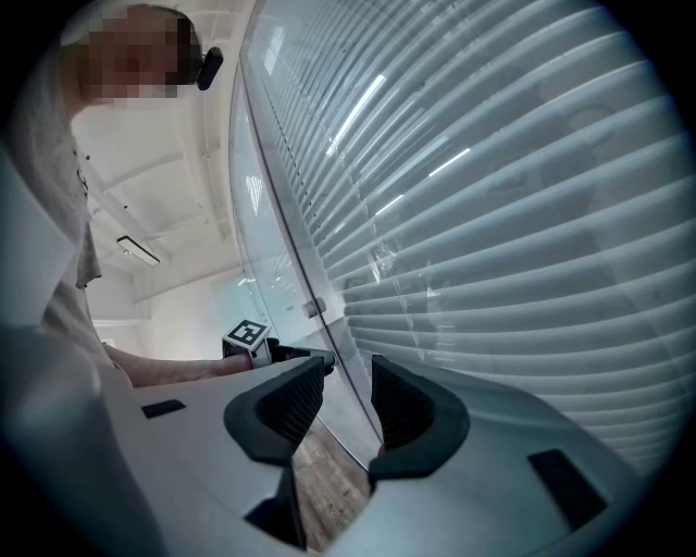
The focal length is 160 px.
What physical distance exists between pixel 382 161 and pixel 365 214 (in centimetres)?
5.9

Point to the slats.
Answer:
(511, 217)

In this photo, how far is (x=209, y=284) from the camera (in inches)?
129.45

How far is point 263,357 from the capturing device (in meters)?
0.24

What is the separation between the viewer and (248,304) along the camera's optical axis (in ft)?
12.05

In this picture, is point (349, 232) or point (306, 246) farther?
point (306, 246)

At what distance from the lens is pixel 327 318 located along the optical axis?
0.970 feet

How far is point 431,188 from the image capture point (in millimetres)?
110

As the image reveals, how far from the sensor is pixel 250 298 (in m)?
3.73

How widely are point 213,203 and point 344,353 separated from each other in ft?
12.20

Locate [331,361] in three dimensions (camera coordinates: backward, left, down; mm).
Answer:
(-288, 30, 163)

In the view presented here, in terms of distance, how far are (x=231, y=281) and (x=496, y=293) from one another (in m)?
4.59

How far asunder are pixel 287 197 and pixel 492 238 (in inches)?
13.07

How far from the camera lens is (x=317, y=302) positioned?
298 millimetres

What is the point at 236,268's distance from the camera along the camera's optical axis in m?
3.73

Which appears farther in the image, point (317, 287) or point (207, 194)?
point (207, 194)

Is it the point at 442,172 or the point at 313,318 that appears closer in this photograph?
the point at 442,172

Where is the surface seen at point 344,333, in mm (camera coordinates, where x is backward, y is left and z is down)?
(-291, 5, 107)
